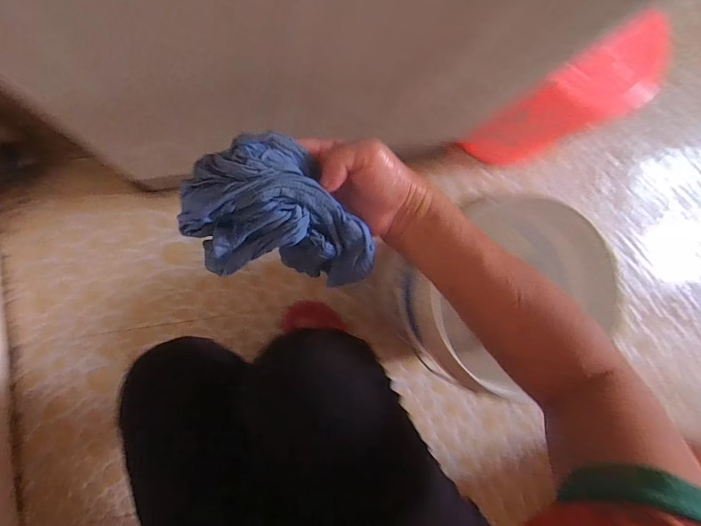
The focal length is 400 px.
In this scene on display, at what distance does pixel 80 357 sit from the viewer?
2.013 feet

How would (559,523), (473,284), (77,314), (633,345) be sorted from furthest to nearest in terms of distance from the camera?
(633,345) > (77,314) > (473,284) > (559,523)

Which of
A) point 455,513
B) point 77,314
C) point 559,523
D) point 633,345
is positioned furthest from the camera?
point 633,345

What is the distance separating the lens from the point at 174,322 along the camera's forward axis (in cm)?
65.5

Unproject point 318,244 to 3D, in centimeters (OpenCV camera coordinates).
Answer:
(-2.7, -1.5, 31.4)

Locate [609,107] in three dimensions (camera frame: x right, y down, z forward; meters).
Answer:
(0.403, -0.246, 0.672)

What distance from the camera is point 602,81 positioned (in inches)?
25.01

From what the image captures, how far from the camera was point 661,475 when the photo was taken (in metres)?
0.22

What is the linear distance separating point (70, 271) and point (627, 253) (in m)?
1.08

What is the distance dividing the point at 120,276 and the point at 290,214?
492mm

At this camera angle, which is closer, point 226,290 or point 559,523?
point 559,523

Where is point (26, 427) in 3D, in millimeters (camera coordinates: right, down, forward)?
(-523, 264, 594)

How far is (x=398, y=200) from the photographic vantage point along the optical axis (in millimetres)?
317

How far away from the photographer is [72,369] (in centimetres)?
61.0

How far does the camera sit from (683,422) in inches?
33.74

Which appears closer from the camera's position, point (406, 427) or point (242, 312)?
point (406, 427)

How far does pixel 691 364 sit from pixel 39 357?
4.092ft

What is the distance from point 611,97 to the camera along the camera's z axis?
0.65 meters

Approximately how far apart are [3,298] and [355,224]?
0.63 m

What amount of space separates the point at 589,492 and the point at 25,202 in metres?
0.77

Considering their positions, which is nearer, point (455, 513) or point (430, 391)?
point (455, 513)

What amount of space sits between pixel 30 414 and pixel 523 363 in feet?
2.37

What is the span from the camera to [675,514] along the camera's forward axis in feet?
0.66
